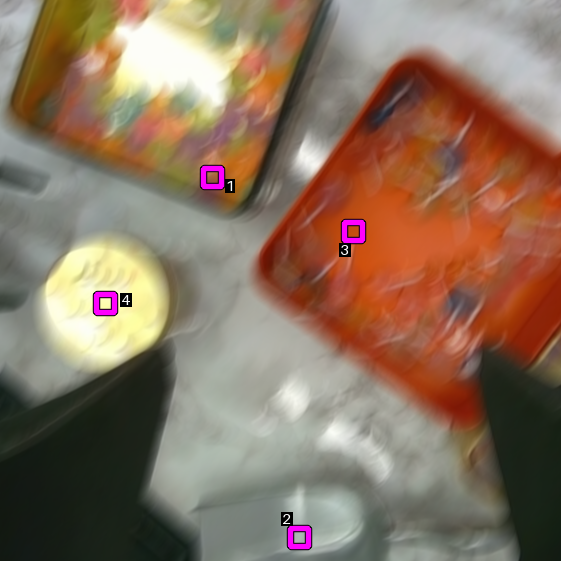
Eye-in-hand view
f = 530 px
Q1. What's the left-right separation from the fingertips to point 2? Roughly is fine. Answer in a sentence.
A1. Compared with the fingertips, point 2 sits off to the side by 3 centimeters to the left.

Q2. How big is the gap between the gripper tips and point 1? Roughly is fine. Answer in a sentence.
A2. Point 1 sits 26 centimeters from the gripper's fingertips.

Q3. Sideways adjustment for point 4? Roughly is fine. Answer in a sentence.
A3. With respect to the gripper tips, the lateral displacement of point 4 is 14 centimeters to the left.

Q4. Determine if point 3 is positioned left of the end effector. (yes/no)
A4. No

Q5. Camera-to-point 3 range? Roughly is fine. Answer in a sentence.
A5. In this image, the depth of point 3 is roughly 39 centimeters.

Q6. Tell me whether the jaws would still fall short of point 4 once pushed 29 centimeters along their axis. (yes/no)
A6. No

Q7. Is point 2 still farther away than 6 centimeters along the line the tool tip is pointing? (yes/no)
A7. No

